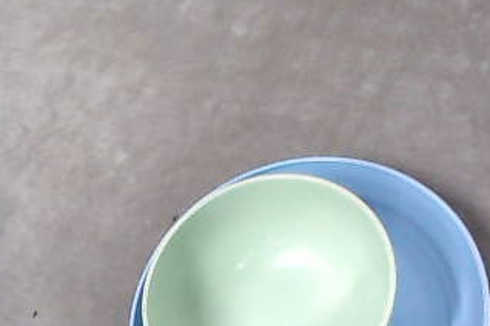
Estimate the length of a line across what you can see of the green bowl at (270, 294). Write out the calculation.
True size ≈ 13.2 cm
Edge pixels: (145, 292), (395, 292)
Size in pixels = 395 - 145 = 250 px
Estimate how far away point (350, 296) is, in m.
0.40
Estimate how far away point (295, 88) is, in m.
0.48
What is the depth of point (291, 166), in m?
0.43
